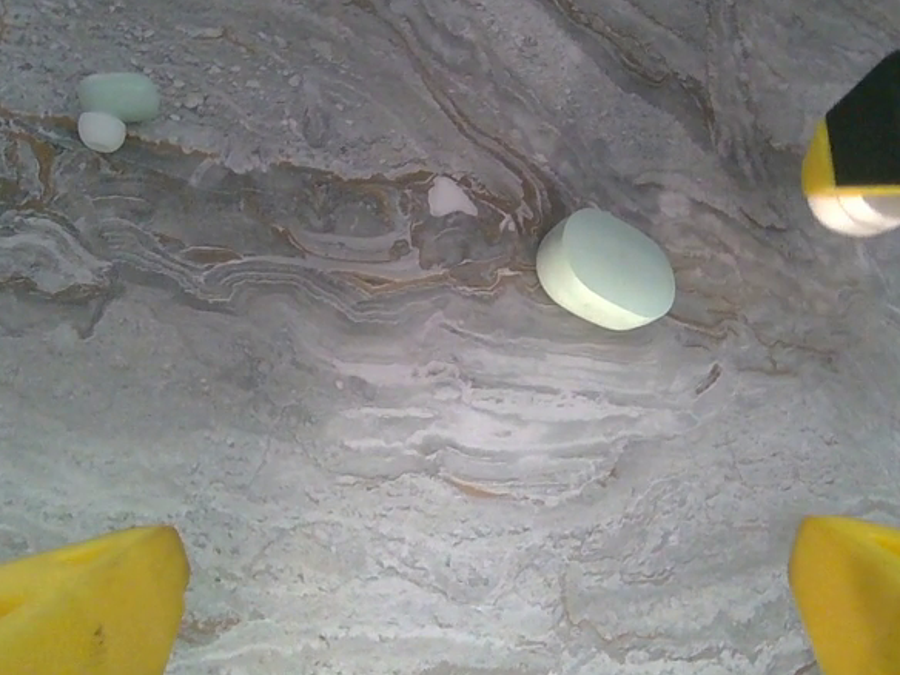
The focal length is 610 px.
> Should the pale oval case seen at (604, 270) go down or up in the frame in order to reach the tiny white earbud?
up
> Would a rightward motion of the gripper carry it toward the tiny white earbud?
No.
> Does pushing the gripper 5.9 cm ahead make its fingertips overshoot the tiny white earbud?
No.
